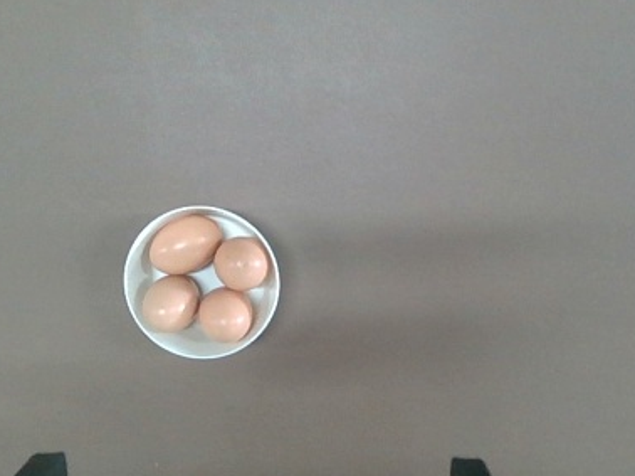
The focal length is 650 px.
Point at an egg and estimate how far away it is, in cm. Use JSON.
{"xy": [187, 243], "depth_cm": 49.6}
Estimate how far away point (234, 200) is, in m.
0.531
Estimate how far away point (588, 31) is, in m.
0.509
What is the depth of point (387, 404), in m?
0.552
